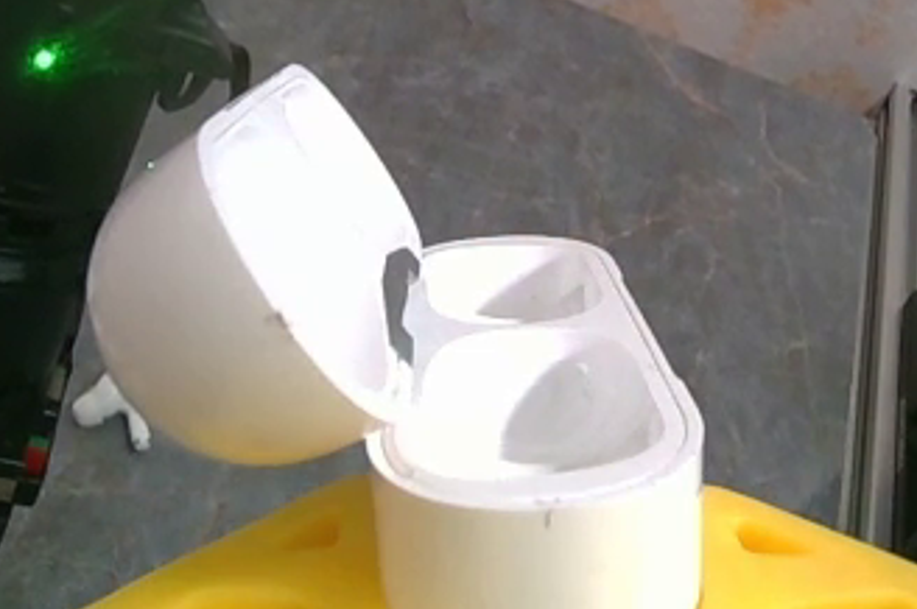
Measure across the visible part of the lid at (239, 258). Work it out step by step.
True size ≈ 2.0 cm
Opposite edges: (167, 155), (363, 434)
Apparent size = √((363 − 167)² + (434 − 155)²) = 341 px
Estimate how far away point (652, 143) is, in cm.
61.7
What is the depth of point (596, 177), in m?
0.581
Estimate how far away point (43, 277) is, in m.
0.270
